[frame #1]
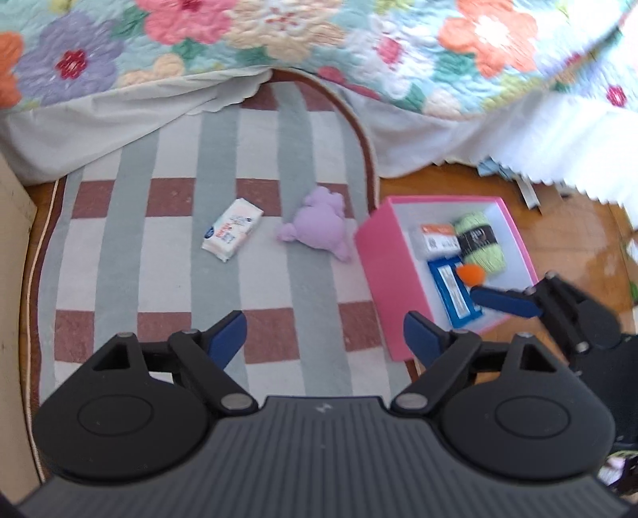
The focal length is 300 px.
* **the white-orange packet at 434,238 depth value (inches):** 18.6
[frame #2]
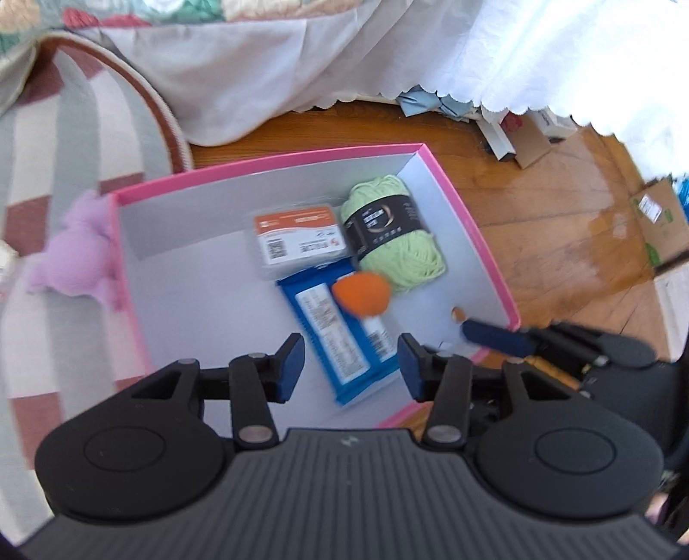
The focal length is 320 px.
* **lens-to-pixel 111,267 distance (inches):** 8.7
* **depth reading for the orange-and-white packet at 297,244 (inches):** 11.3
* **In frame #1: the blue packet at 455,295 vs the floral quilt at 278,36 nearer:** floral quilt
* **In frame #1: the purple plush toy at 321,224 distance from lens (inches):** 16.1
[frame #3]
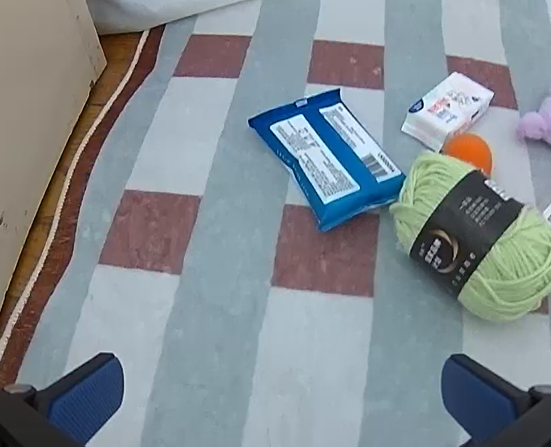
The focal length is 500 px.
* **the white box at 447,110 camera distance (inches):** 15.5
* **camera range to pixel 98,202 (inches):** 15.1
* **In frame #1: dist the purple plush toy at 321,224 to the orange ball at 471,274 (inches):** 10.5
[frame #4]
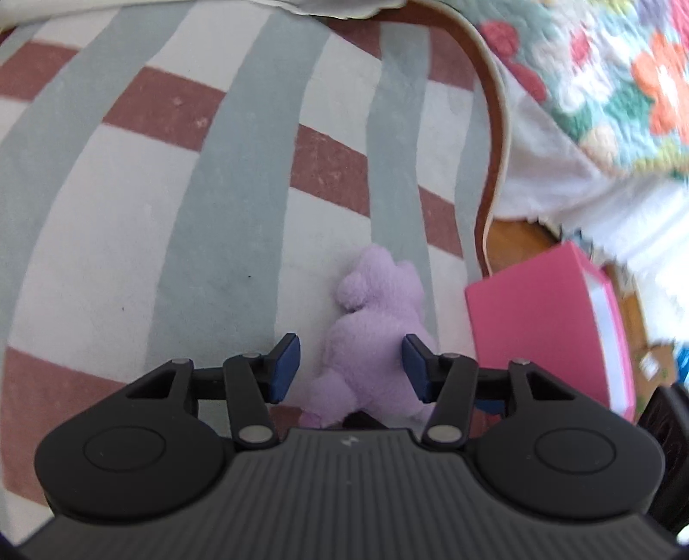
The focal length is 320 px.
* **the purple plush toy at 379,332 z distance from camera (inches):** 6.0
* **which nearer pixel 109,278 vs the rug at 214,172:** pixel 109,278
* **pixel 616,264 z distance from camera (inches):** 25.0
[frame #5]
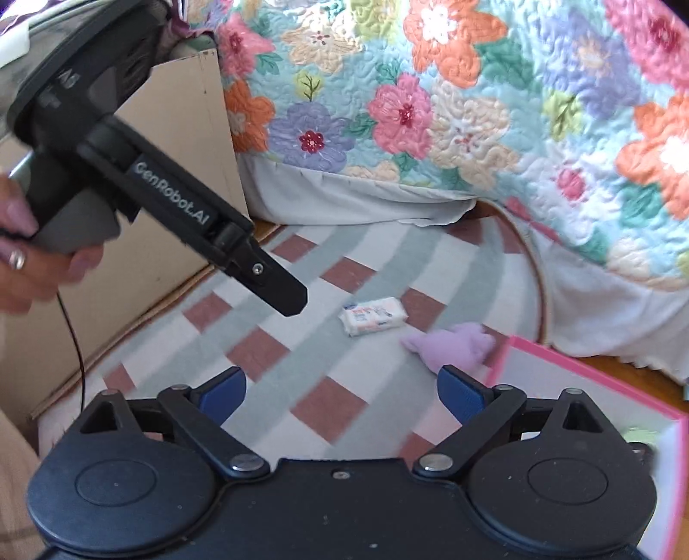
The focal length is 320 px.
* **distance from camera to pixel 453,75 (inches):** 12.8
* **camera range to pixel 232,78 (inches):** 19.2
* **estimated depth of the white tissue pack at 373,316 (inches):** 17.6
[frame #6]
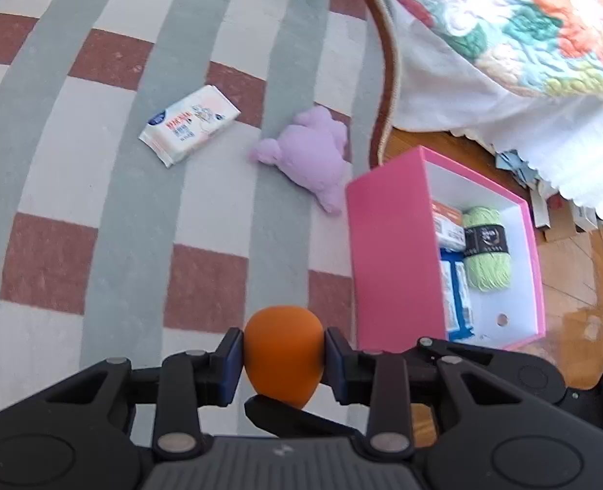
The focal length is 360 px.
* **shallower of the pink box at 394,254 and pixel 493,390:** pixel 493,390
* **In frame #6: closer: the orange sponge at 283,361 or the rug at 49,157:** orange sponge
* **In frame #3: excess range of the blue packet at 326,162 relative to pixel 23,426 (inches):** 11.4
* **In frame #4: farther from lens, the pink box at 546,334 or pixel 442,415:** pink box at 546,334
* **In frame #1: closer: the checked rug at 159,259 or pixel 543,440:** pixel 543,440
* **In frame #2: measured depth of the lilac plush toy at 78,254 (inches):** 7.8
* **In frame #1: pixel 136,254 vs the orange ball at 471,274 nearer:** pixel 136,254
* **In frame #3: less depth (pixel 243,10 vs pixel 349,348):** pixel 349,348
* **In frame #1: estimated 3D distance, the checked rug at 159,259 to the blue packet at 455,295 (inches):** 17.7
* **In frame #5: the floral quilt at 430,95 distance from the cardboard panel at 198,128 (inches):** 14.6
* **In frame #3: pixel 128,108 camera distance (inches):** 17.3
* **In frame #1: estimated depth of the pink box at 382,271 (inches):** 15.5
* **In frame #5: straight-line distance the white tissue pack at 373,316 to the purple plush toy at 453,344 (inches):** 4.7
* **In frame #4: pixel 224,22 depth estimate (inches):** 8.1
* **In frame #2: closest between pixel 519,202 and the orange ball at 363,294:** orange ball at 363,294
